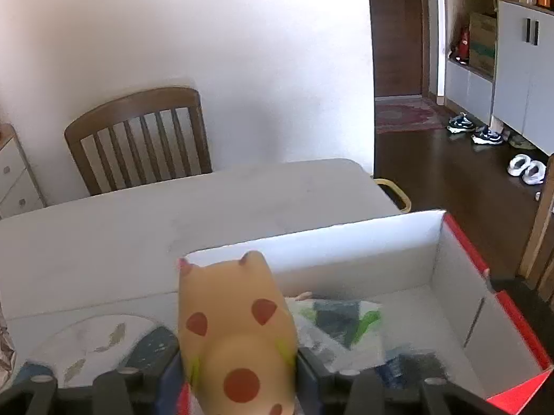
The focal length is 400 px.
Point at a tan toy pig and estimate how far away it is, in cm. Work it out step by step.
Location: (239, 335)
Edges: (184, 361), (297, 341)
Apparent size = sqrt((297 - 184)**2 + (361 - 341)**2) = 115 px
Physical size ~ 3.9 cm
Distance from the camera = focal length * physical size / apparent size = 400 * 3.9 / 115 = 13.6 cm
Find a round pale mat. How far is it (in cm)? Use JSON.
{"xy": [90, 346], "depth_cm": 46.1}
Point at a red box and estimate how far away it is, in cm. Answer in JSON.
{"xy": [530, 341], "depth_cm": 24.8}
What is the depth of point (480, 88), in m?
2.131
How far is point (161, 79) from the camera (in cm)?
118.9
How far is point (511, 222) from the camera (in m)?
1.604
